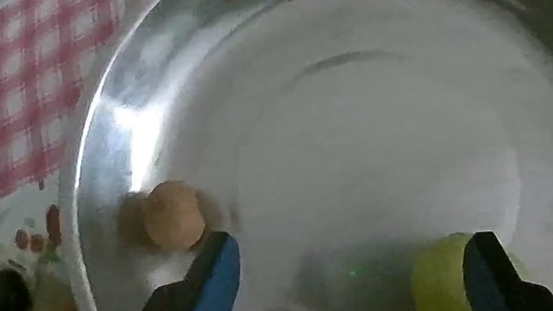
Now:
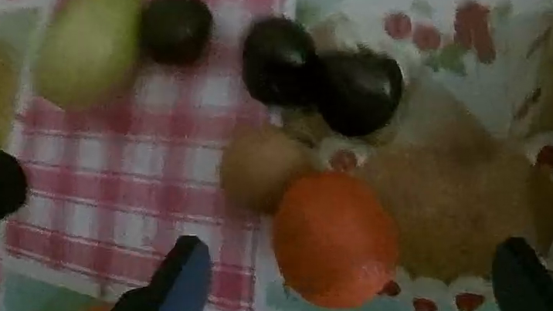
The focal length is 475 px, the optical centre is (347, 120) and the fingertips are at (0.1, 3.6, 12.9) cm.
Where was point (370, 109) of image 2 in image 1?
out of view
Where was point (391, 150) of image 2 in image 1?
out of view
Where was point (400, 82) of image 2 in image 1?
[23, 285]
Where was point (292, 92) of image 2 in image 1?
out of view
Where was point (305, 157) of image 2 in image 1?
out of view
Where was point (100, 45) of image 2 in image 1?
out of view
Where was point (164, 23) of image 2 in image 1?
out of view
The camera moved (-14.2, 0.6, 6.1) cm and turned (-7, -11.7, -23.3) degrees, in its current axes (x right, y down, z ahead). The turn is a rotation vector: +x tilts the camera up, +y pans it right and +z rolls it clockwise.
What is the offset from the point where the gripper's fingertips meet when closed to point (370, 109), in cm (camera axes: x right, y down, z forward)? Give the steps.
In image 1: out of view, so can't triangulate
Depth ≈ 13.6 cm
Right of the camera = (x - centre x) · depth / focal length = (370 - 347) · 13.6 / 475 = 0.7 cm
Down from the camera = (y - centre y) · depth / focal length = (109 - 120) · 13.6 / 475 = -0.3 cm
Offset = (right, down, depth) - fingertips = (0.7, -0.3, 13.6) - (0.1, 3.6, 12.9) = (0.6, -3.9, 0.7) cm
Between the fingers? no
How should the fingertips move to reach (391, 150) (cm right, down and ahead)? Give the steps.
In image 1: out of view, so can't triangulate
Depth ≈ 14.8 cm
Right of the camera = (x - centre x) · depth / focal length = (391 - 347) · 14.8 / 475 = 1.4 cm
Down from the camera = (y - centre y) · depth / focal length = (150 - 120) · 14.8 / 475 = 0.9 cm
Offset = (right, down, depth) - fingertips = (1.4, 0.9, 14.8) - (0.1, 3.6, 12.9) = (1.3, -2.7, 1.9) cm
Between the fingers? no
